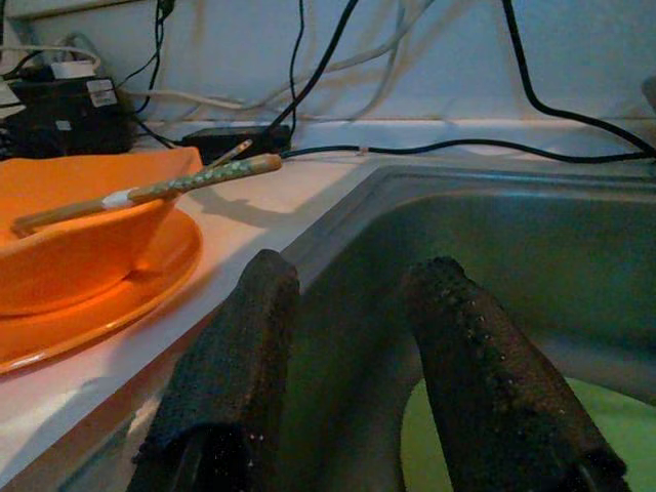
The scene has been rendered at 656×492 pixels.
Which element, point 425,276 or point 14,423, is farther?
point 14,423

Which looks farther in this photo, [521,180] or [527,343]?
[521,180]

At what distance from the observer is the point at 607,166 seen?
0.370 m

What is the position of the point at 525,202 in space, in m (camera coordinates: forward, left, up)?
(0.348, -0.169, 0.035)

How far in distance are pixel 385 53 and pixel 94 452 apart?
422 millimetres

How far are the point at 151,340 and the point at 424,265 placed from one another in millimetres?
160

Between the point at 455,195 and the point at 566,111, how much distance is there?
142mm

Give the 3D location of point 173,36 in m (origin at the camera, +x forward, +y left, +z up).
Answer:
(0.536, 0.204, 0.273)

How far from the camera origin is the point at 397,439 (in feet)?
1.053

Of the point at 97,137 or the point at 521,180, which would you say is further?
the point at 97,137

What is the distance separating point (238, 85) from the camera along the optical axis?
0.522 metres

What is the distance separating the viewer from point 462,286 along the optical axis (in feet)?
0.271

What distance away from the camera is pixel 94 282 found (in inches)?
8.86

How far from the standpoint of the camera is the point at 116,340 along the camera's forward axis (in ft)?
0.680

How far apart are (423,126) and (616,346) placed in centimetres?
28.2

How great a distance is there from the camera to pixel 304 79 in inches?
18.59

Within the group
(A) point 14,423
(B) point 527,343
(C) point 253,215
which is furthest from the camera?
(C) point 253,215

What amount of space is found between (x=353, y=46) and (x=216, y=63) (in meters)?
0.192

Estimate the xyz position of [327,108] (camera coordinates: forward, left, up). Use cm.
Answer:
(49.0, 0.1, 16.2)

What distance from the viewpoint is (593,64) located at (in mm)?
360

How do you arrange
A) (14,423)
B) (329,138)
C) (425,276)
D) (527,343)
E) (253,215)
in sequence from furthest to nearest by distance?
(329,138), (253,215), (14,423), (425,276), (527,343)

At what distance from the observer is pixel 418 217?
1.173 ft

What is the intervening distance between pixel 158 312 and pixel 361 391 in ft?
0.552
